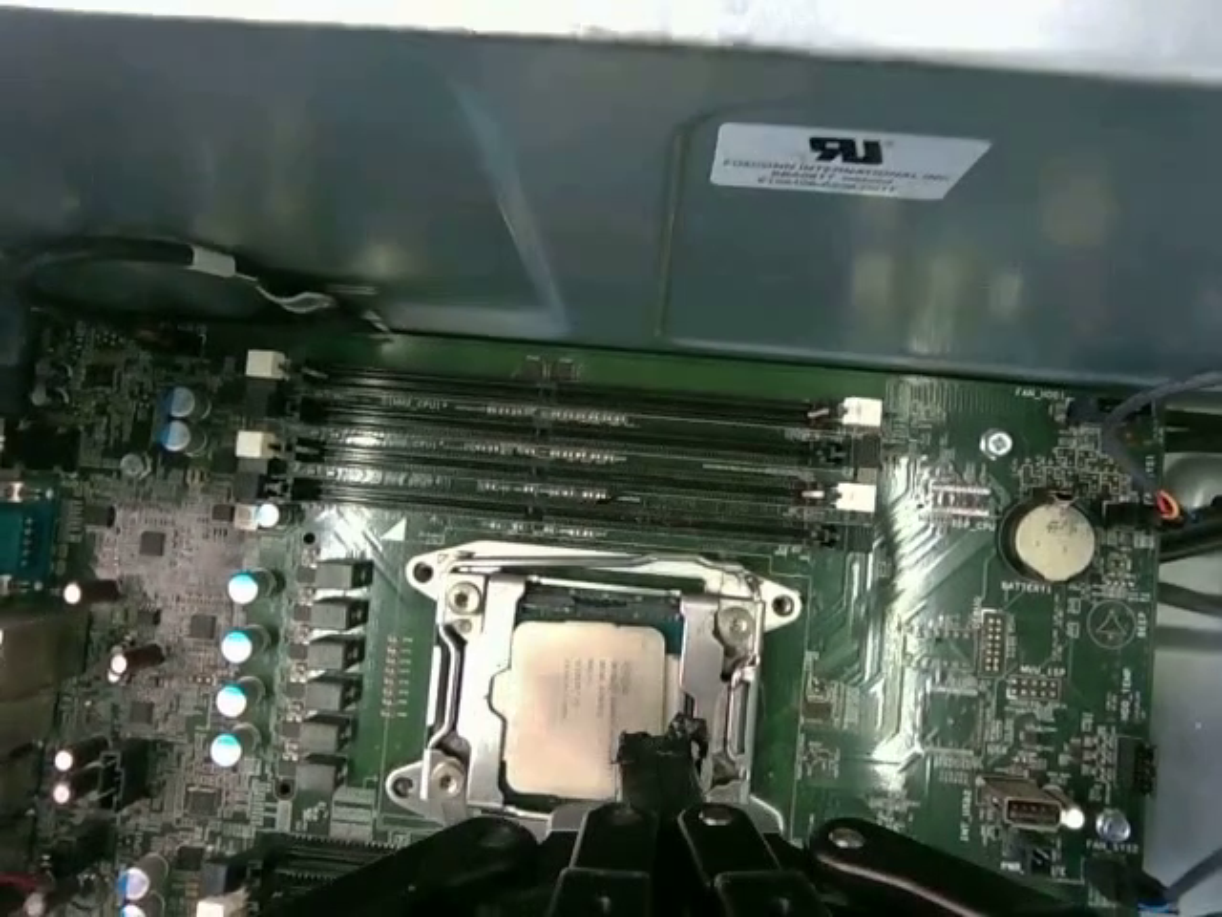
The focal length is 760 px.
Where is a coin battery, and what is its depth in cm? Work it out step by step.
Location: (1049, 539)
Endpoints: (1011, 541), (1096, 541)
Span in the image = 1096 - 1011 = 85 px
Physical span ≈ 2.2 cm
Depth = focal length · physical span / span in the image = 760 · 2.2 / 85 = 19.7 cm
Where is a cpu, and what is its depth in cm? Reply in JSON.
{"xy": [571, 702], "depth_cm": 19.0}
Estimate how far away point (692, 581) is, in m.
0.196
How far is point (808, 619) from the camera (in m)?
0.197
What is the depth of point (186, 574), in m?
0.203
